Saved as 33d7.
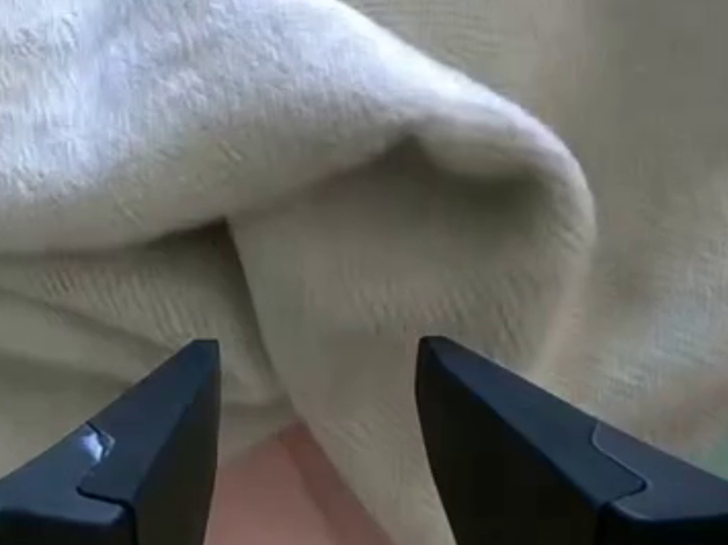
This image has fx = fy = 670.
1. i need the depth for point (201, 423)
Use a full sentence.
From the viewpoint of this photo, point (201, 423) is 8.3 cm away.
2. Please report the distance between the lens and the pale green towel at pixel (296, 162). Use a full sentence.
The scene depth at the pale green towel at pixel (296, 162) is 10.7 cm.
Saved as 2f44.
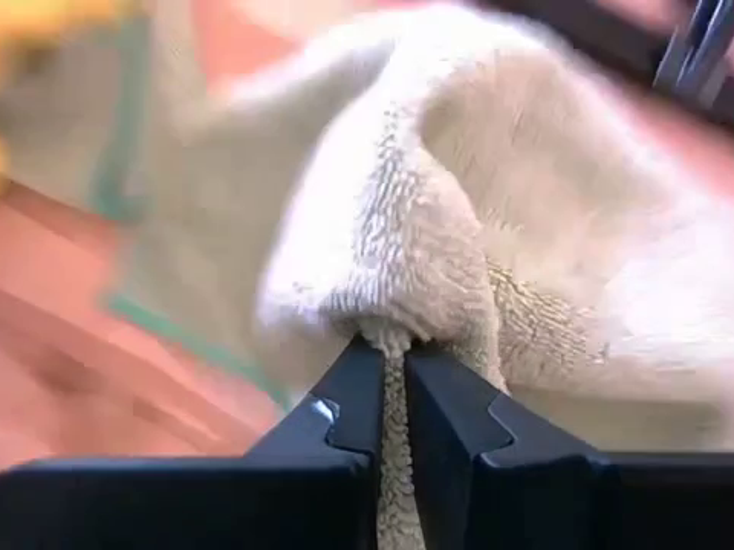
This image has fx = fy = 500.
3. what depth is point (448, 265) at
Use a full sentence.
In this image, the depth of point (448, 265) is roughly 10.4 cm.
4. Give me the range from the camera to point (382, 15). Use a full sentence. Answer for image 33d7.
Relative to the camera, point (382, 15) sits at a depth of 13.8 cm.
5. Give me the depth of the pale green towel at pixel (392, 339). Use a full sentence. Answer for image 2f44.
Seen from the camera, the pale green towel at pixel (392, 339) lies at a depth of 9.7 cm.
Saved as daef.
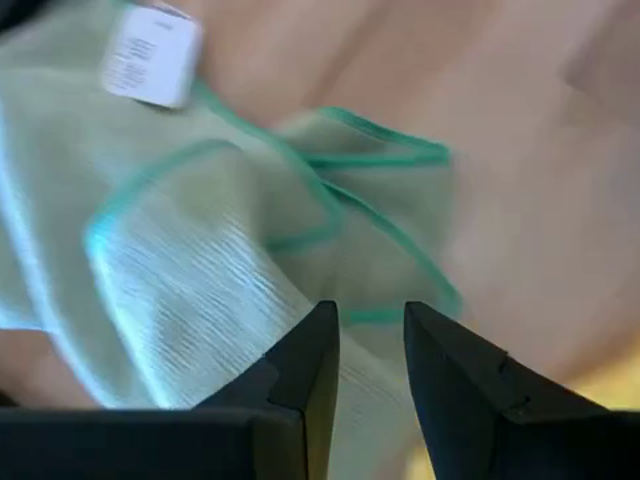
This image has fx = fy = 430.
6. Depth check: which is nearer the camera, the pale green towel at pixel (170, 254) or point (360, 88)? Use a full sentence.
When the pale green towel at pixel (170, 254) and point (360, 88) are compared by distance to the camera, the closer is the pale green towel at pixel (170, 254).
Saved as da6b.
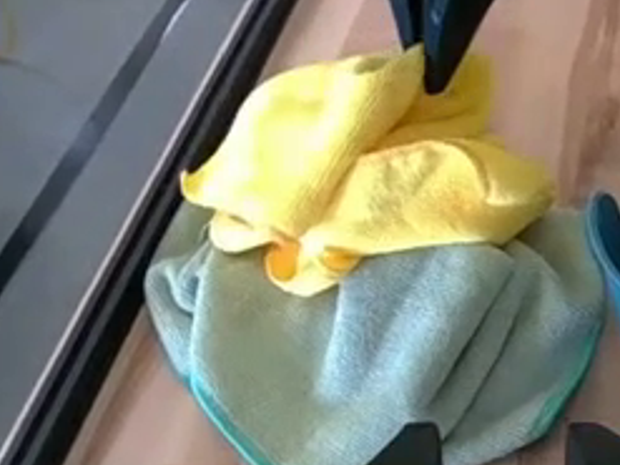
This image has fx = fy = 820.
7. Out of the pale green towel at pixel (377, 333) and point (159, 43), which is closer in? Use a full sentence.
Of the two, the pale green towel at pixel (377, 333) and point (159, 43), the one nearest the camera is the pale green towel at pixel (377, 333).
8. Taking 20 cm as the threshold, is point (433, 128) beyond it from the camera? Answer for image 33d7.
No
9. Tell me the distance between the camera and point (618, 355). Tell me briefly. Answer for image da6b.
The depth of point (618, 355) is 36.6 cm.
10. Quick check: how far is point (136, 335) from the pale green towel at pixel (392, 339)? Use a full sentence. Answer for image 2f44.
Going straight from point (136, 335) to the pale green towel at pixel (392, 339) covers 16.6 cm.
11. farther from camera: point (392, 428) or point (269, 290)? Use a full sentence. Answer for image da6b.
Of the two, point (392, 428) and point (269, 290), the farther is point (269, 290).
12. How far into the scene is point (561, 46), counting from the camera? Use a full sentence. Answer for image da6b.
Relative to the camera, point (561, 46) sits at a depth of 51.3 cm.
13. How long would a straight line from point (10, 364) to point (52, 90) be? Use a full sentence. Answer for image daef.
A straight line from point (10, 364) to point (52, 90) would be 14.4 cm long.
